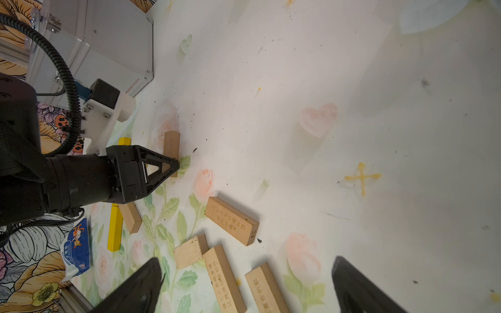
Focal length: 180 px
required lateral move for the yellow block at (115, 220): left
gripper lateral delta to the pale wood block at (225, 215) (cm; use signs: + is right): -3
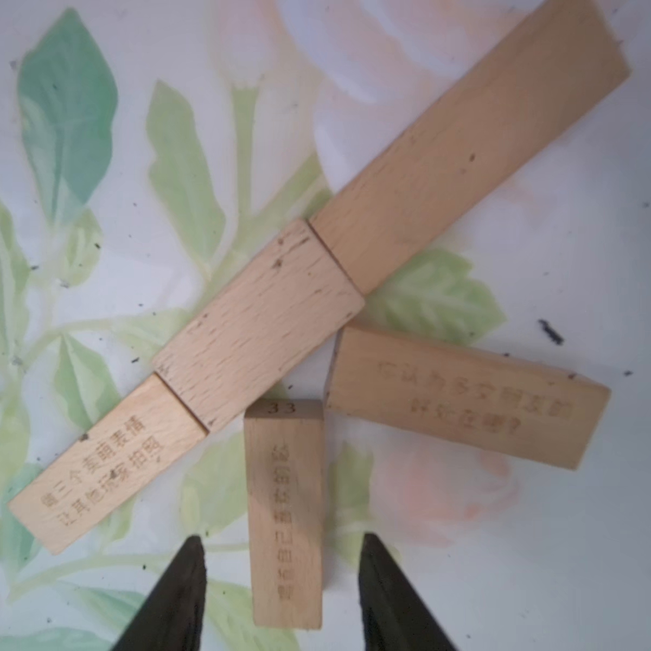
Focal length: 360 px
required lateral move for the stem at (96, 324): left
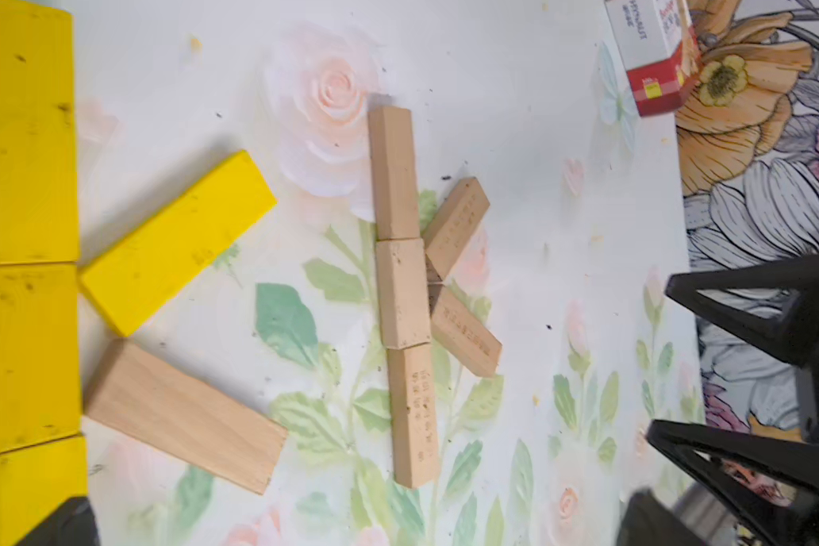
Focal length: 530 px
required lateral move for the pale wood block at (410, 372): right
